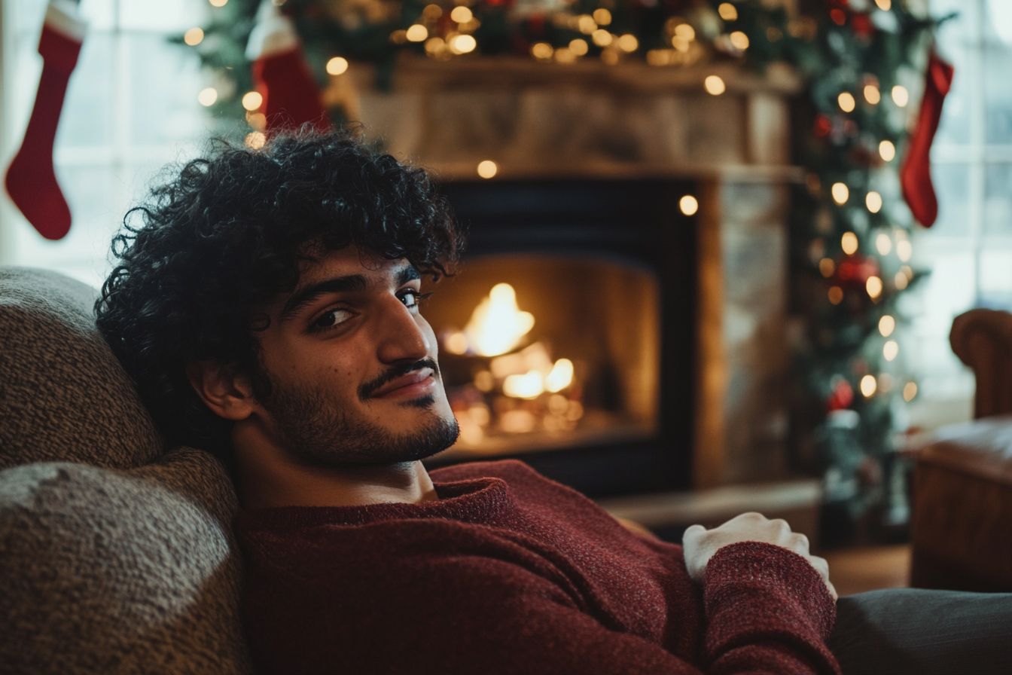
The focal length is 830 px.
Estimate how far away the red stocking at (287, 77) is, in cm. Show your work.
Edge pixels: (263, 1), (296, 128)
Real size ≈ 34.9 cm
Apparent size = √((296 - 263)² + (128 - 1)²) = 131 px
Distance from the camera = focal length × real size / apparent size = 830 × 34.9 / 131 = 221.1 cm
